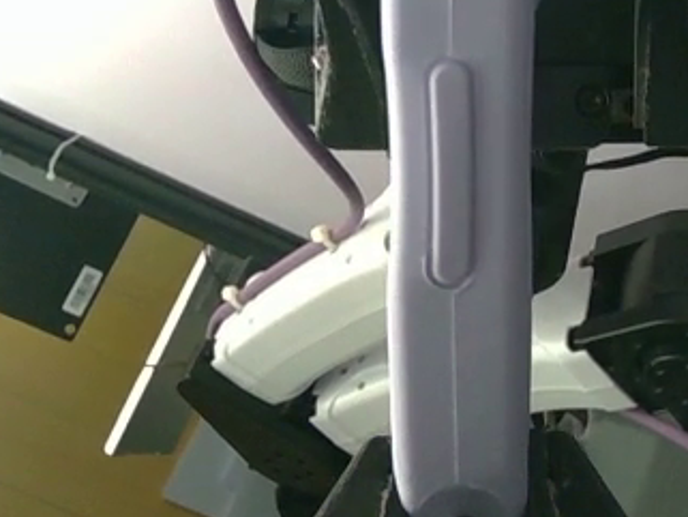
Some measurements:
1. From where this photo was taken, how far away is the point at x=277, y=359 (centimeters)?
46.4
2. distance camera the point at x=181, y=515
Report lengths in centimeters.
345.3
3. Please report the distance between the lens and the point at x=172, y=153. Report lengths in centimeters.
76.5
